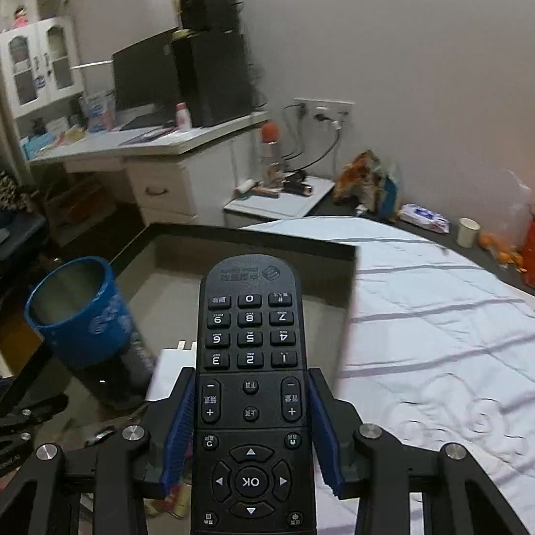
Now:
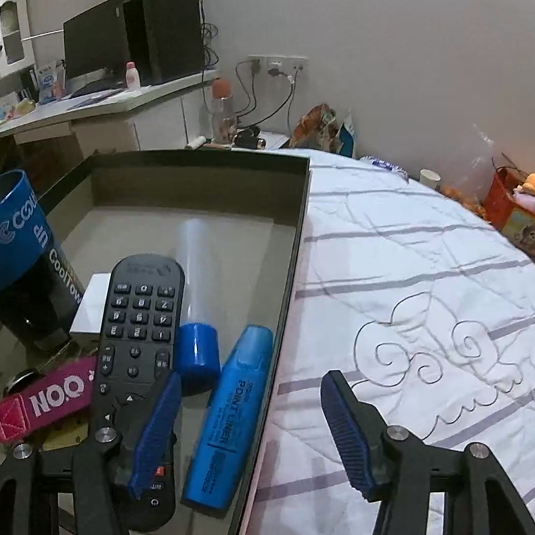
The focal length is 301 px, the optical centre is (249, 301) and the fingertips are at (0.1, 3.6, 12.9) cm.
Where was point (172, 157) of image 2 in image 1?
[233, 231]
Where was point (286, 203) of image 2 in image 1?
[334, 283]
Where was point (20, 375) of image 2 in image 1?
[100, 432]
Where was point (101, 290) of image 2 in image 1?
[172, 366]
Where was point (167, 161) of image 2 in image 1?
[225, 237]
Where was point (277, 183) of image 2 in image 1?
[327, 265]
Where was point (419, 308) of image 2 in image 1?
[443, 388]
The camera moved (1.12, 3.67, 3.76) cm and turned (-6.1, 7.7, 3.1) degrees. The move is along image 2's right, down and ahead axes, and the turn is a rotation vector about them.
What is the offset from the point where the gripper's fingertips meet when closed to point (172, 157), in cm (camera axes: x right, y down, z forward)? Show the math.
Match in image 1: (233, 231)
Lens distortion: too large to triangulate
Depth by eye ≈ 25.1 cm
Right of the camera ≈ -7.2 cm
Down from the camera ≈ -13.4 cm
From the fingertips = (right, down, depth) - fingertips = (-7.2, -13.4, 25.1) - (0.1, 3.6, 12.9) = (-7.3, -17.0, 12.2) cm
If I closed now, would that point be between the fingertips? no
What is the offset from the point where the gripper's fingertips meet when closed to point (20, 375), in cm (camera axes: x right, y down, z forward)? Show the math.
Match in image 1: (100, 432)
Lens distortion: too large to triangulate
Depth by eye ≈ 13.4 cm
Right of the camera ≈ -13.5 cm
Down from the camera ≈ 4.4 cm
From the fingertips = (right, down, depth) - fingertips = (-13.5, 4.4, 13.4) - (0.1, 3.6, 12.9) = (-13.6, 0.8, 0.5) cm
If I closed now, would that point be between the fingertips? no
